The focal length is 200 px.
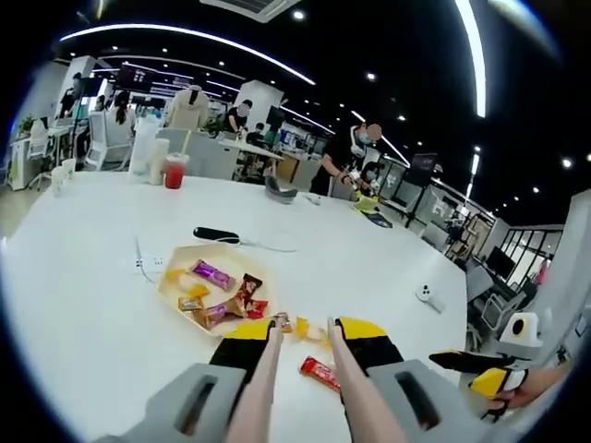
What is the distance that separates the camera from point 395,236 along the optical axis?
1.188 metres

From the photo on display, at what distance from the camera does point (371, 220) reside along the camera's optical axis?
4.264ft

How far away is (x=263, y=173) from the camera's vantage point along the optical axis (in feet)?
13.510

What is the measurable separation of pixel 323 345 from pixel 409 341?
0.243m

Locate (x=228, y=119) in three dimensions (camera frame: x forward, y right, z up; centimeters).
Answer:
(312.1, -139.5, 209.1)

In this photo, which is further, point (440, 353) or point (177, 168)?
point (177, 168)

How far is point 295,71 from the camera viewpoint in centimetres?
303.2

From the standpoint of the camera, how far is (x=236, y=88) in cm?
459.0

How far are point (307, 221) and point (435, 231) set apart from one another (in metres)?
4.927

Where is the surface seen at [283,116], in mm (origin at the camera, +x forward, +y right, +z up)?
(3444, -371, 2250)

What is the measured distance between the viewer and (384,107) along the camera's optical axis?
11.990ft

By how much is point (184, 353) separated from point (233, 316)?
0.329 feet

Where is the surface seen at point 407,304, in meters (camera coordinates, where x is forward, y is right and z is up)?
(0.503, 0.326, -0.231)

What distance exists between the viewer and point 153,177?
0.547 m

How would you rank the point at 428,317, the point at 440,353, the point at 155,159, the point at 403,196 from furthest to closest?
1. the point at 403,196
2. the point at 155,159
3. the point at 428,317
4. the point at 440,353

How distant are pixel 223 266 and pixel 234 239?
0.110 m

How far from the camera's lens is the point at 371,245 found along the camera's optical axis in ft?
2.771

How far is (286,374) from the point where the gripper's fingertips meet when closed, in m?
0.187

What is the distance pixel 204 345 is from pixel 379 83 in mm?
4304

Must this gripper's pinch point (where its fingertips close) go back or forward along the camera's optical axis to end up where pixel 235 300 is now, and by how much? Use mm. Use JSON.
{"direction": "forward", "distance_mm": 162}

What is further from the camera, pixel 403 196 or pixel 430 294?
pixel 403 196

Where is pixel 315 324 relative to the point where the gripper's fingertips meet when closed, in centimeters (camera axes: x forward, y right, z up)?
(18.4, 2.6, -11.5)

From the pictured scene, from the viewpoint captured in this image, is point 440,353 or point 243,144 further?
point 243,144

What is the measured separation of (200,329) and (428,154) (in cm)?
209.3

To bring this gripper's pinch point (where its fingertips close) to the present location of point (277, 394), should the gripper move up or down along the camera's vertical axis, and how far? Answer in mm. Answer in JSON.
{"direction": "down", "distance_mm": 170}

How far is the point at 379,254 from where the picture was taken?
78.8 cm

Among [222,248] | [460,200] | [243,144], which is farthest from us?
[460,200]
